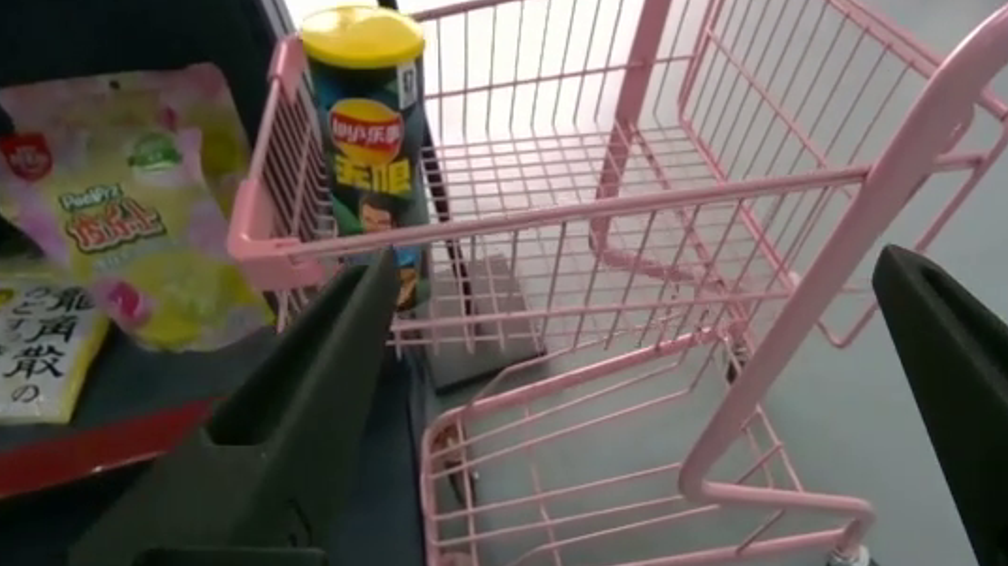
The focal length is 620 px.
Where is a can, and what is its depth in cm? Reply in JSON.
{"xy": [365, 42], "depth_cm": 33.8}
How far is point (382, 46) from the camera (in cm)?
33.7
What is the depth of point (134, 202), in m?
0.494
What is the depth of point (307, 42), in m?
0.332
